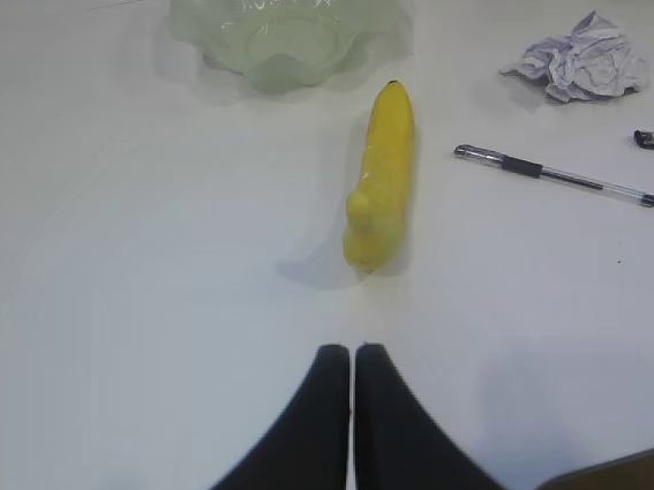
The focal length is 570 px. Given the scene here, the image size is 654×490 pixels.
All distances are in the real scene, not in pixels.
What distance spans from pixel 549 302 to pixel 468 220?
0.083 metres

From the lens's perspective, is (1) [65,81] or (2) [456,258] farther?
(1) [65,81]

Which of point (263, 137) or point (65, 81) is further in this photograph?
point (65, 81)

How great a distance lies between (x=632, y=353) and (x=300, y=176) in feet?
0.874

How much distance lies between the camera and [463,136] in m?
0.473

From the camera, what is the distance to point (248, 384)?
1.175 feet

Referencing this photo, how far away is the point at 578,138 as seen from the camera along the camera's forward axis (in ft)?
1.513

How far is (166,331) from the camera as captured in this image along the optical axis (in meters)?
0.384

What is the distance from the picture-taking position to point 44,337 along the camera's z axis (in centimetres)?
38.8

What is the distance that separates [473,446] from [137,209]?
0.300 metres

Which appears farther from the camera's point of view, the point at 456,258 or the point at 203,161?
the point at 203,161

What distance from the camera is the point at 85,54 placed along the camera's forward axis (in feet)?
1.901

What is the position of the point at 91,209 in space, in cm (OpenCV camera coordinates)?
(-18.5, -2.8, 45.4)

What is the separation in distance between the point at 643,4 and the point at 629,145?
21.6 centimetres

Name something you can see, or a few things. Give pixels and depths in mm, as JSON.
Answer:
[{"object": "banana", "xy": [383, 182], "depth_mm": 403}, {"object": "plate", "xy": [369, 1], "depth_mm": 551}, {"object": "paper", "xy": [580, 59], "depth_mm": 456}]

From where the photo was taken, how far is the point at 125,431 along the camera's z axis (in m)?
0.346

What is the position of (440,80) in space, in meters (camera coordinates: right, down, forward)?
(0.104, -0.151, 0.518)

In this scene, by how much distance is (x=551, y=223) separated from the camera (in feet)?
1.357
